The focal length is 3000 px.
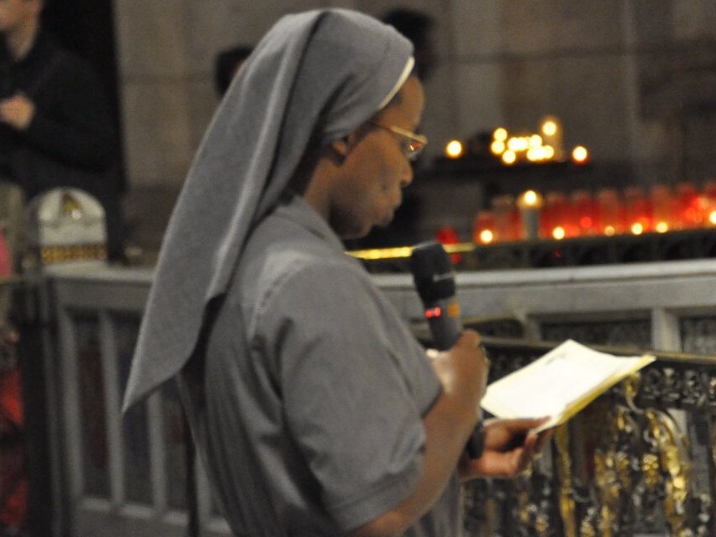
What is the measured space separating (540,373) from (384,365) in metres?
1.76

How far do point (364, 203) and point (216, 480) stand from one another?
1.58 ft

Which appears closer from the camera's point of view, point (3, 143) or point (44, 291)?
point (44, 291)

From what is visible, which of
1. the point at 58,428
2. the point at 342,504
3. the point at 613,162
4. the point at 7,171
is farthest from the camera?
the point at 613,162

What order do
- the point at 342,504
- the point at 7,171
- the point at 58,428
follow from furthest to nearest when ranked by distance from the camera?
the point at 7,171, the point at 58,428, the point at 342,504

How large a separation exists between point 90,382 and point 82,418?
0.18 meters

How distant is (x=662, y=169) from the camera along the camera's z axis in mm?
20495

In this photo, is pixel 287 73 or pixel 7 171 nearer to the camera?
pixel 287 73

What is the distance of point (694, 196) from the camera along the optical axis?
53.9ft

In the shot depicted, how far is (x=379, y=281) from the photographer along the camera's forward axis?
10341 millimetres

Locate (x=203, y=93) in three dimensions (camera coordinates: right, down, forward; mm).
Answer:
(-1094, -1235, 21187)

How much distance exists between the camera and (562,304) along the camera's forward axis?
9.80 metres

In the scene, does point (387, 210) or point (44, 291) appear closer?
point (387, 210)

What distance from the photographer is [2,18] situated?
53.0 ft

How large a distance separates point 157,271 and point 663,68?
16450 millimetres

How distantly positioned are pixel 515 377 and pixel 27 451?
7.51 meters

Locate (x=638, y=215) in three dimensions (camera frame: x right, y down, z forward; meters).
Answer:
(1.55, -0.29, 16.52)

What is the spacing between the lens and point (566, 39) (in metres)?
21.1

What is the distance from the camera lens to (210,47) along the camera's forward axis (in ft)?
69.8

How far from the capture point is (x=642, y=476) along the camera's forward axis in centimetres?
825

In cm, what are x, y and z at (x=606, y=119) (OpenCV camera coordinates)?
(173, -105, 2093)

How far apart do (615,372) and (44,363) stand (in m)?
7.83

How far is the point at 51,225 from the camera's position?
13.6m
